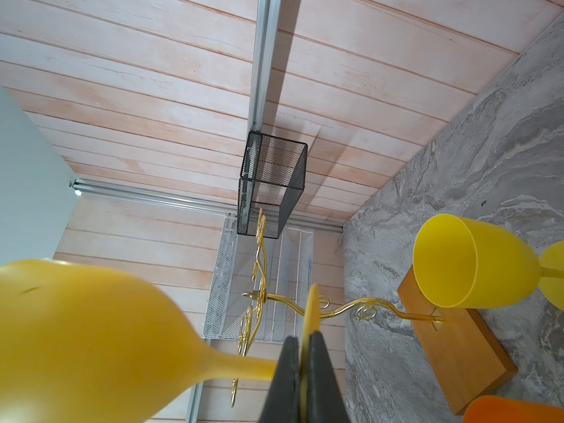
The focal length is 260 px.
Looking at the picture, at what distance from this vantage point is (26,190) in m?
0.727

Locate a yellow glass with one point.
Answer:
(462,263)

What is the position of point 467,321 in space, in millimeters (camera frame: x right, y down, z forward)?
(277, 152, 368)

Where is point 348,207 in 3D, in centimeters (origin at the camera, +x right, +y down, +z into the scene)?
(23.6, -1.3, 88.9)

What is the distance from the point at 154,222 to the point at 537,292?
1010mm

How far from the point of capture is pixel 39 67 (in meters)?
0.543

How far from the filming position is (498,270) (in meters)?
0.204

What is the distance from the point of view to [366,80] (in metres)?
0.463

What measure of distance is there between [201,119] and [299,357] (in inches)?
24.58

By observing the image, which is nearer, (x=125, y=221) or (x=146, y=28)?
(x=146, y=28)

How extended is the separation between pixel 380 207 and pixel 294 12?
1.625 ft

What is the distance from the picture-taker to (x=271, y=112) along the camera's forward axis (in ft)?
1.871

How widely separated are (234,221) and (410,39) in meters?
0.725

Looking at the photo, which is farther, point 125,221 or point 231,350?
point 125,221

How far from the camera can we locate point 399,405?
0.522 metres

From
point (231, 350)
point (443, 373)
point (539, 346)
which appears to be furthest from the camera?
point (231, 350)

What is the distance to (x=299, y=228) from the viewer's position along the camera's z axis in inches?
38.03

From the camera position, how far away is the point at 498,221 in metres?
0.355
